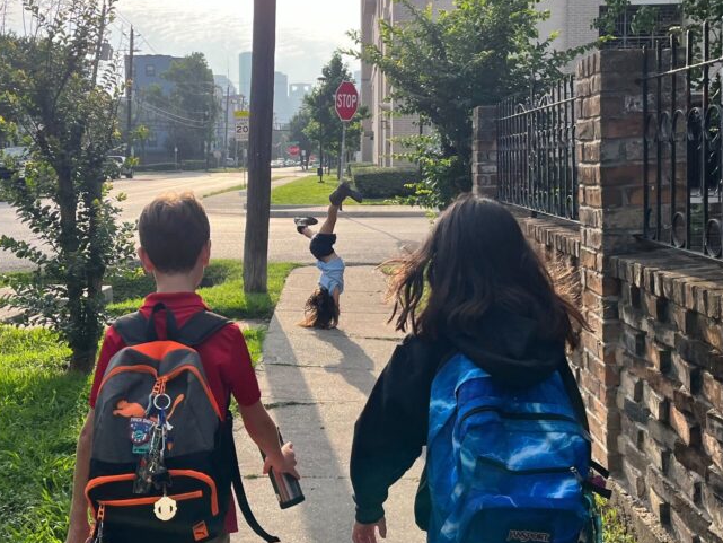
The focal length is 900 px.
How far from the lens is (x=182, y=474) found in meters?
2.24

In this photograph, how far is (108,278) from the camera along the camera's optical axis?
6.25 meters

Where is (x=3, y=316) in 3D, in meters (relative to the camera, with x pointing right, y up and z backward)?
(-3.56, -0.45, -8.85)

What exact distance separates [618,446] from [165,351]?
246 centimetres

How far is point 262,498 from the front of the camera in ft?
14.1

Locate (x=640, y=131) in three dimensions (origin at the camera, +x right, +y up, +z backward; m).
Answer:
(1.20, 0.61, -3.94)

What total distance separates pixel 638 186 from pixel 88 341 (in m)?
3.90

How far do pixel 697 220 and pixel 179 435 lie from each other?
3991 mm

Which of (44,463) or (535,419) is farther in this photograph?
(44,463)

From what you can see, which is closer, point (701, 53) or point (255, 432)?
point (255, 432)

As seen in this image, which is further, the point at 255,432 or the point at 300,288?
the point at 300,288

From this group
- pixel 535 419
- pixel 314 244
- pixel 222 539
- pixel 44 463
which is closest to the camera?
pixel 535 419

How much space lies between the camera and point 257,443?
2680 mm

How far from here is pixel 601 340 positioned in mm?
4030

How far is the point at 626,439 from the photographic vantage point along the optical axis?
12.9 feet

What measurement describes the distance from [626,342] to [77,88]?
13.4 ft

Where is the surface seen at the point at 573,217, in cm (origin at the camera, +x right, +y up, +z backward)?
(120, 31, -518)

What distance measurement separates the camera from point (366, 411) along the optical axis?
2.38 metres

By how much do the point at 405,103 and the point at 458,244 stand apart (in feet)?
27.8

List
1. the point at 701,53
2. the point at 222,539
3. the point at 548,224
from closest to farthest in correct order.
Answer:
the point at 222,539
the point at 701,53
the point at 548,224

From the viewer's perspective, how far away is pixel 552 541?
197cm

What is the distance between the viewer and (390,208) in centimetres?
2408

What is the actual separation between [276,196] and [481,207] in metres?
27.7
